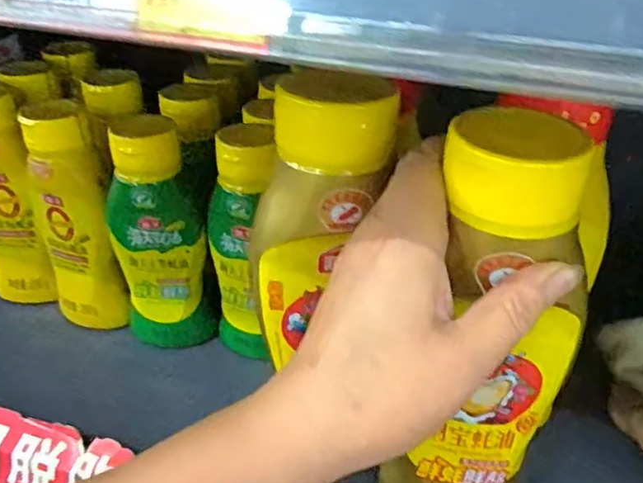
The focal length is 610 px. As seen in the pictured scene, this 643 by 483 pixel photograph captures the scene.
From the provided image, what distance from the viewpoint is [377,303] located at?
8.02 inches

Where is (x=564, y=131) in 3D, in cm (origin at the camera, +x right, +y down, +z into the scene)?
(8.4, -3.8, 20.8)

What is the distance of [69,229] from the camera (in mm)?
415

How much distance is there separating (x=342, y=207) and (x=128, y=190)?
0.584 ft

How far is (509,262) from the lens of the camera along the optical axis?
0.217 meters

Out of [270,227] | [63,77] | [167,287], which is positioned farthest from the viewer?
[63,77]

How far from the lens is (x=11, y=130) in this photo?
411 mm

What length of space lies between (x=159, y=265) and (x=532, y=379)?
0.821ft

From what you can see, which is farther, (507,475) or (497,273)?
(507,475)

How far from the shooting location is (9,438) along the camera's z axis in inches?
13.79

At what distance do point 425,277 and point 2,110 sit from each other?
32.2 centimetres

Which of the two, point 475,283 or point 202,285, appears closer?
point 475,283

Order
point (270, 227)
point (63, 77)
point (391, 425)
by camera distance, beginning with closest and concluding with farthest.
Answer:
1. point (391, 425)
2. point (270, 227)
3. point (63, 77)

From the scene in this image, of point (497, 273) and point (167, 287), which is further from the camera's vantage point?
point (167, 287)

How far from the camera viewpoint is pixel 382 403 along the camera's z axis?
0.641 ft

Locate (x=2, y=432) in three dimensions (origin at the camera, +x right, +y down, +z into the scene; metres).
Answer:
(-0.178, 0.107, 0.354)

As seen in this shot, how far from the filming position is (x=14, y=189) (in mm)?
434

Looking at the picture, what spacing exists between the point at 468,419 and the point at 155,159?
0.232 m

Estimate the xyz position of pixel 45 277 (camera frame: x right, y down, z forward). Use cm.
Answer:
(-20.2, 2.7, 46.5)

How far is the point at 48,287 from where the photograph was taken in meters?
0.469

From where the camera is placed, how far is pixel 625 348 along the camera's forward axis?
404 mm

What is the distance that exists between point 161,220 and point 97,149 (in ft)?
0.207
